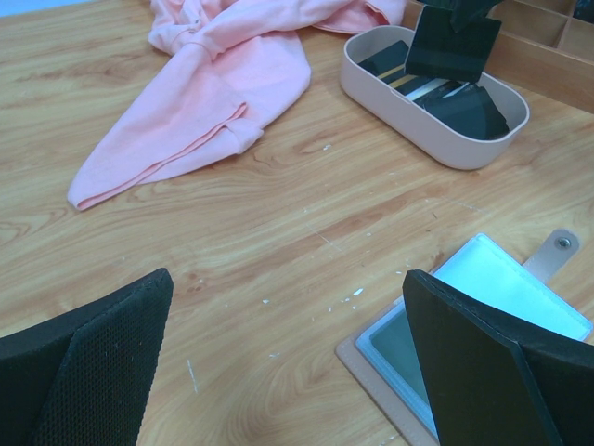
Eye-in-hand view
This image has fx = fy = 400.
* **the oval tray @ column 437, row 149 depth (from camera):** 37.2 centimeters
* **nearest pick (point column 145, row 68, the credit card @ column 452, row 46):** the credit card @ column 452, row 46
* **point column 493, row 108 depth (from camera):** 40.3 centimeters
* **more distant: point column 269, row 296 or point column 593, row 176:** point column 593, row 176
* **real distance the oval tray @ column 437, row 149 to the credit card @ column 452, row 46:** 9.8 centimeters
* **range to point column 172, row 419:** 24.5 centimeters
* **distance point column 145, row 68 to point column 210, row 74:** 8.3 centimeters
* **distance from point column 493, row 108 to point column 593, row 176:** 11.8 centimeters
